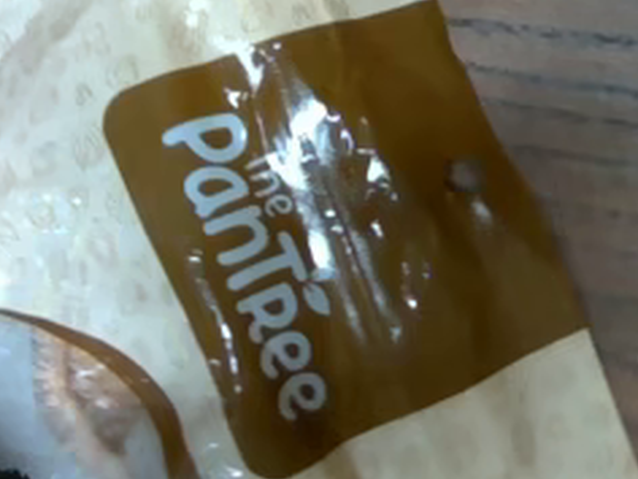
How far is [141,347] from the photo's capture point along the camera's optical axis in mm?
156

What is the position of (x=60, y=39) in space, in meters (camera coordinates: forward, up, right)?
(0.162, 0.036, -0.045)

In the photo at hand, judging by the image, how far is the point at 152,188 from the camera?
152 millimetres

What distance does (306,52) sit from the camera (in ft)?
0.506

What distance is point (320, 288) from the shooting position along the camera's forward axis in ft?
0.494

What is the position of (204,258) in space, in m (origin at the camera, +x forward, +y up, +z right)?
(0.151, -0.003, -0.018)

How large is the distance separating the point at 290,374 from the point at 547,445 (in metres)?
0.051

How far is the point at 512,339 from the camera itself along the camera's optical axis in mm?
157

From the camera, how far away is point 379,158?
0.503ft

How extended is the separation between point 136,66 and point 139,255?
3.2 centimetres

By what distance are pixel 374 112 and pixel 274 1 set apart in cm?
2.6

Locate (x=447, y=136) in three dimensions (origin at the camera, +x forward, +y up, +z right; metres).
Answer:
(0.159, 0.019, 0.024)

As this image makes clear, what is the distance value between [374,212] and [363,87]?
2.3cm

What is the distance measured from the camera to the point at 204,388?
0.501 feet

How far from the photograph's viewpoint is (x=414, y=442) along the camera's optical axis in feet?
0.507

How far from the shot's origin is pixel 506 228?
0.158m

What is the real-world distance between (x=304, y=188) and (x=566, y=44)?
0.056 meters

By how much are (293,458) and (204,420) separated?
1.6 cm
